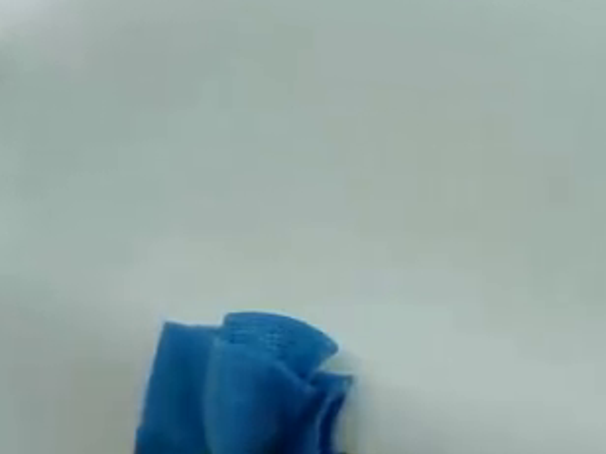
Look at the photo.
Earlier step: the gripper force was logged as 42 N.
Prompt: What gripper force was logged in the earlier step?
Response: 42 N

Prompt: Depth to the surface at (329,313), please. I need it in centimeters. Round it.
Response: 14cm

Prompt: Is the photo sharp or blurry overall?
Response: The photo is blurry overall.

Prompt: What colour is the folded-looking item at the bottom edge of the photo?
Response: It is blue.

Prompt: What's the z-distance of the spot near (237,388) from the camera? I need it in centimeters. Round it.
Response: 10cm

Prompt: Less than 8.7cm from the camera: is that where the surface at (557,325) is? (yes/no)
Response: no

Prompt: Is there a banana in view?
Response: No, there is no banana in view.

